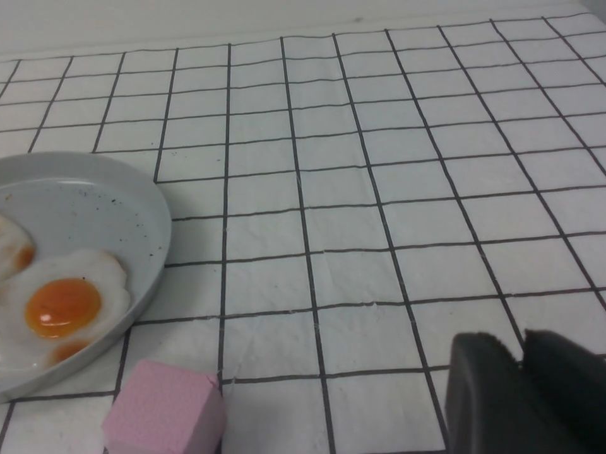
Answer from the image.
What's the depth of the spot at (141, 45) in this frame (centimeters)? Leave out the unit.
52.9
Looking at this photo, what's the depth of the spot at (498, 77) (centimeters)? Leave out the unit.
45.5
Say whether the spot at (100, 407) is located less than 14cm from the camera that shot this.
No.
